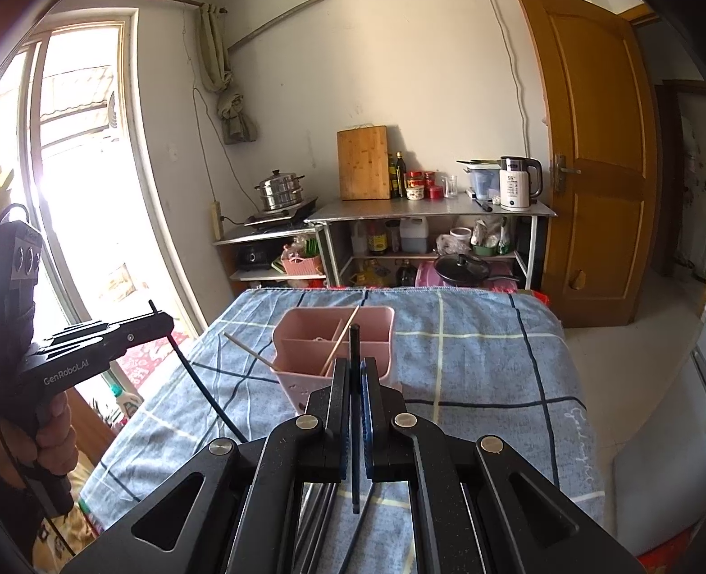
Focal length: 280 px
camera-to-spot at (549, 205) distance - 104.7 cm.
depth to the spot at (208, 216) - 147.4 cm.
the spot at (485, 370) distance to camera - 38.0 cm.
